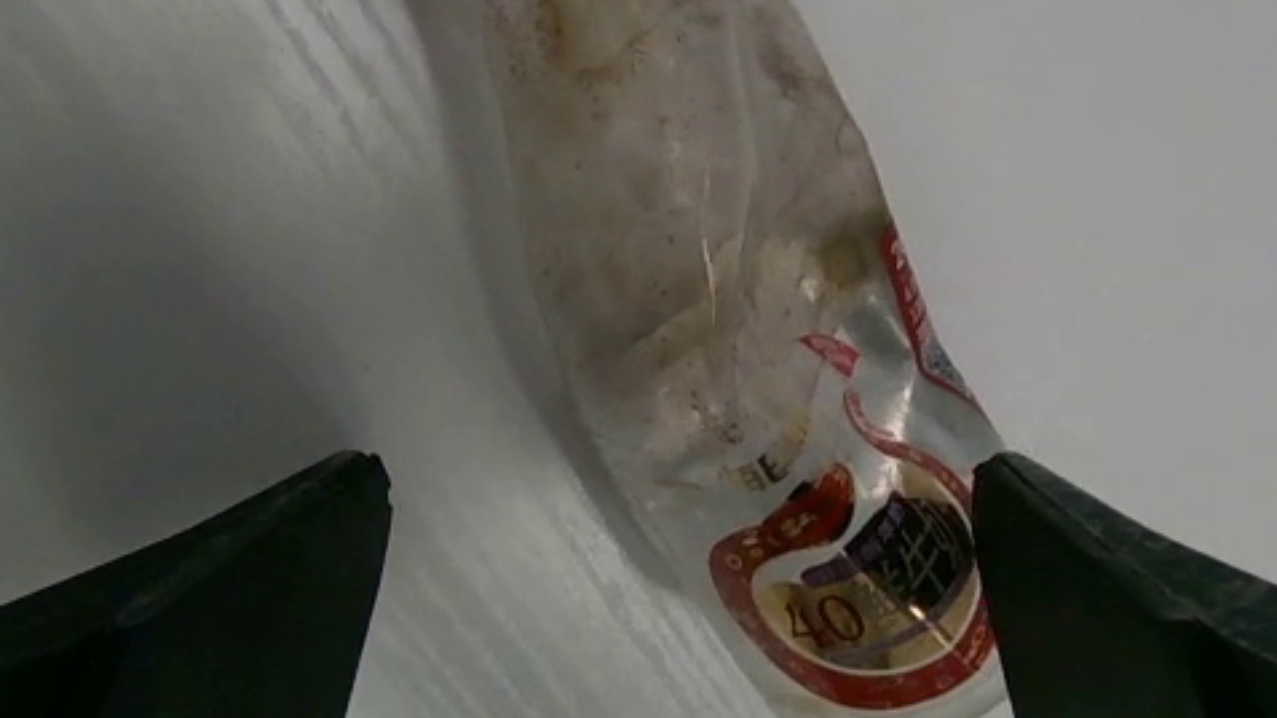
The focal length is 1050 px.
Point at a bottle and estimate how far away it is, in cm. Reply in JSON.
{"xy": [785, 427], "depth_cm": 13.8}
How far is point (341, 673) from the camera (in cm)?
13.3
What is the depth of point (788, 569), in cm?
14.2
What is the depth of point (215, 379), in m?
0.15
